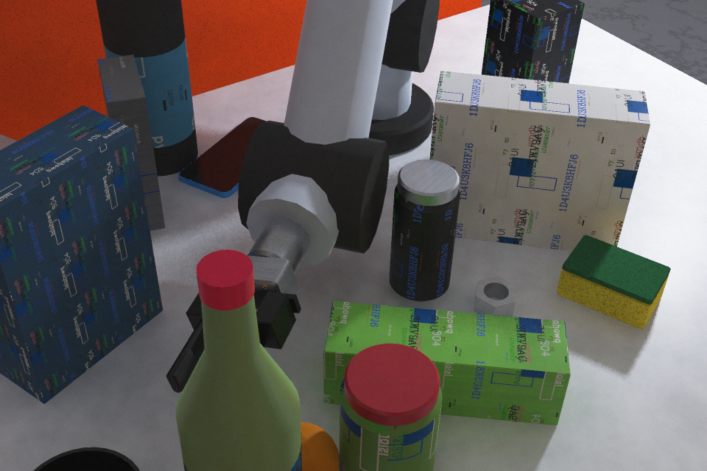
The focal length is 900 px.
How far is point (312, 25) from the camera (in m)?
0.84
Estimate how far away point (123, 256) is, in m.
0.79
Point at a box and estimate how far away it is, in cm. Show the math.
Position in the image: (539, 157)
Endpoints: (430, 153), (636, 173)
Size in the image = √((636 - 430)² + (173 - 153)²) = 207 px
Actual size ≈ 20.3 cm
Distance = focal length · actual size / size in the image = 900 · 20.3 / 207 = 88.3 cm
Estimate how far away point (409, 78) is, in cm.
107.0
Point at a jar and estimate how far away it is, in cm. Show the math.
Position in the image: (423, 229)
Endpoints: (420, 300), (429, 159)
Size in the image = √((429 - 420)² + (300 - 159)²) = 141 px
Actual size ≈ 14.1 cm
Distance = focal length · actual size / size in the image = 900 · 14.1 / 141 = 90.0 cm
